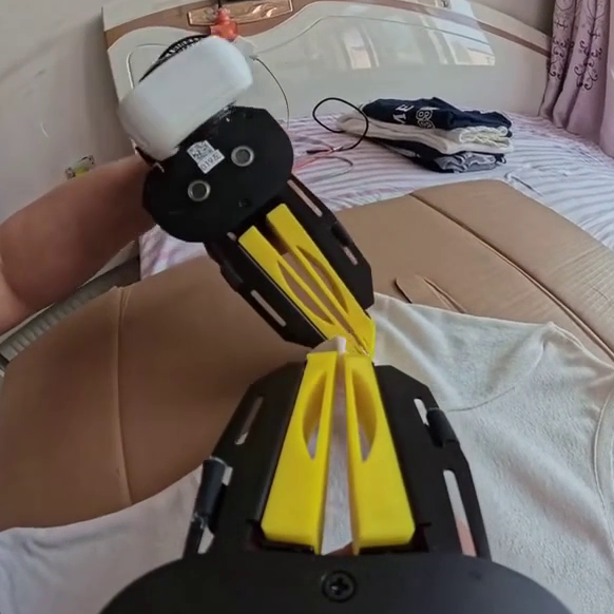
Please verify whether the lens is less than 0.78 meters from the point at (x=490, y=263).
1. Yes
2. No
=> 1.
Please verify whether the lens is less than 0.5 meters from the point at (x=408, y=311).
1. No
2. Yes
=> 2.
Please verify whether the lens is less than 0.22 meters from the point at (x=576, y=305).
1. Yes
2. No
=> 2.
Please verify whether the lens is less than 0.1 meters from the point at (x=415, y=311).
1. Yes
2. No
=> 2.
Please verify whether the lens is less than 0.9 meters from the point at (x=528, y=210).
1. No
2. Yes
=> 2.
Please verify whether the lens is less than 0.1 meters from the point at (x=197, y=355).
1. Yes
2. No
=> 2.
